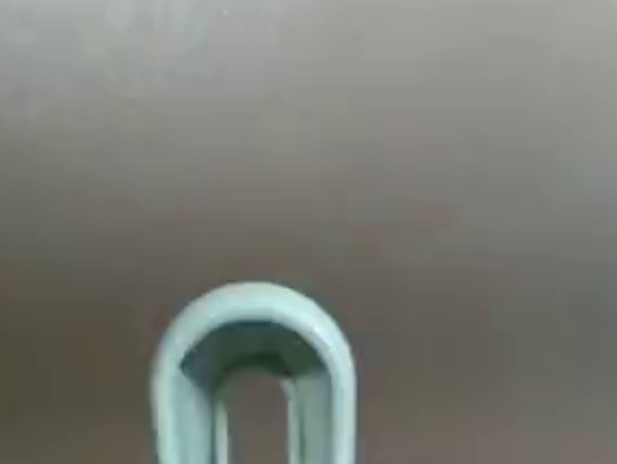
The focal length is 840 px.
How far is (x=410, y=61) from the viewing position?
24.3cm

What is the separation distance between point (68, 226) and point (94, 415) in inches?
2.07

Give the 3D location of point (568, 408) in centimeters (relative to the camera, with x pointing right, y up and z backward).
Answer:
(7.2, -4.9, -22.7)

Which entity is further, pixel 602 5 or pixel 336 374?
pixel 602 5

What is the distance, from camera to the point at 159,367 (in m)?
0.123

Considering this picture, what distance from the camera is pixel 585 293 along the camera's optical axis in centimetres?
23.2

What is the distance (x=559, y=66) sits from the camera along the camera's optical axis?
0.796 ft

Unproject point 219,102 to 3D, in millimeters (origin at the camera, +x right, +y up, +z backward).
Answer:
(-25, 36, -240)

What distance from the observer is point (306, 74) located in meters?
0.242

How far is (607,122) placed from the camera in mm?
240

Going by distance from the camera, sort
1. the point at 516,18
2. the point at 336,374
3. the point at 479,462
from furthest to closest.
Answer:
the point at 516,18
the point at 479,462
the point at 336,374

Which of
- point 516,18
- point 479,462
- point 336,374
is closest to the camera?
point 336,374

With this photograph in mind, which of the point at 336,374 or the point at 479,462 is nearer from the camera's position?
the point at 336,374

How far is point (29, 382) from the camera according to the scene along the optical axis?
0.228m

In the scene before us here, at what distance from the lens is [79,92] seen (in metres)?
0.241

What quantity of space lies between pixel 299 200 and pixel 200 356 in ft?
0.376

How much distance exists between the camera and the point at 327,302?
232 mm

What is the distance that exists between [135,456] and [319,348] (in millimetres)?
121

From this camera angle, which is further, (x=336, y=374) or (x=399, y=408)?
(x=399, y=408)

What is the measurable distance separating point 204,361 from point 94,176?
0.404 ft

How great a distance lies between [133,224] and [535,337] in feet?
0.380

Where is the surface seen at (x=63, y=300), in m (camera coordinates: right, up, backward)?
(-0.067, -0.019, -0.231)

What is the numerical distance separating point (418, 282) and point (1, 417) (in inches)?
4.73
